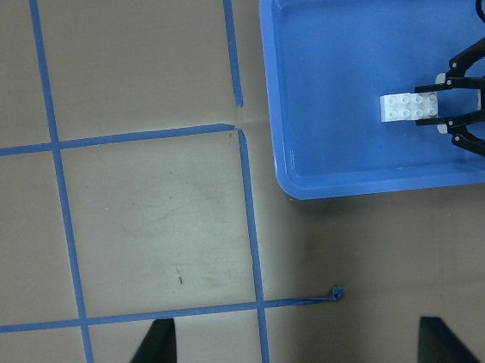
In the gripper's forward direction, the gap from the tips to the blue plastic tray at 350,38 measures 359 mm.
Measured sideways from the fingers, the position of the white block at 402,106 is 148 mm right.
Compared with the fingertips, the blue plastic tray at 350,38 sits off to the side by 87 mm right.
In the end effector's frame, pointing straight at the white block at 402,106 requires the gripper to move up.
